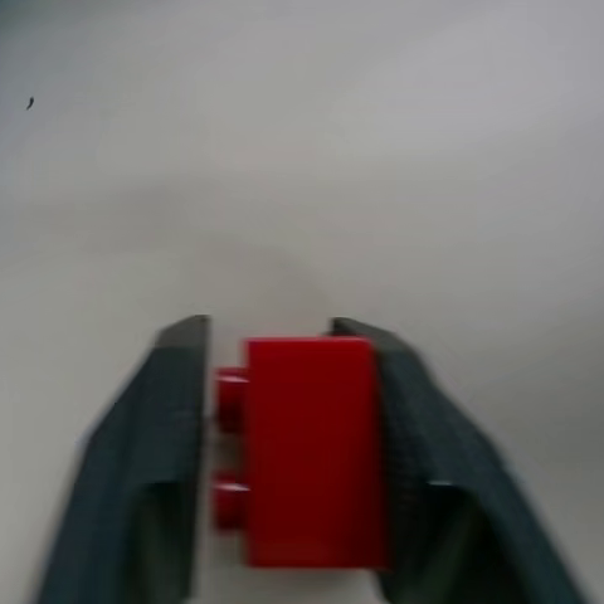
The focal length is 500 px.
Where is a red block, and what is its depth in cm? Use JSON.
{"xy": [315, 500], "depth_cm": 7.5}
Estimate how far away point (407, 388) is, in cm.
7.3
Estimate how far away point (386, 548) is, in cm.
7.2
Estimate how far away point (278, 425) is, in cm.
7.7
